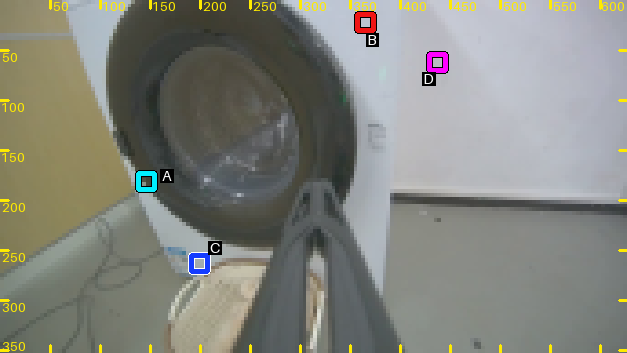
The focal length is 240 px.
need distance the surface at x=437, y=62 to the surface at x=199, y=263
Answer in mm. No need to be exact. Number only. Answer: 954
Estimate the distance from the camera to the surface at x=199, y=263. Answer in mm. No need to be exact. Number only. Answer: 682
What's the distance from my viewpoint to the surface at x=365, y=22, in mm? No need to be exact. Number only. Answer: 323
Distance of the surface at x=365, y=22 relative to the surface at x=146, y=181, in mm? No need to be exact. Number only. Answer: 534
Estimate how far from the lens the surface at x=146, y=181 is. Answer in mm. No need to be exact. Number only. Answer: 528
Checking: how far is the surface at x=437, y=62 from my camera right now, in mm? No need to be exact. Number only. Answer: 753
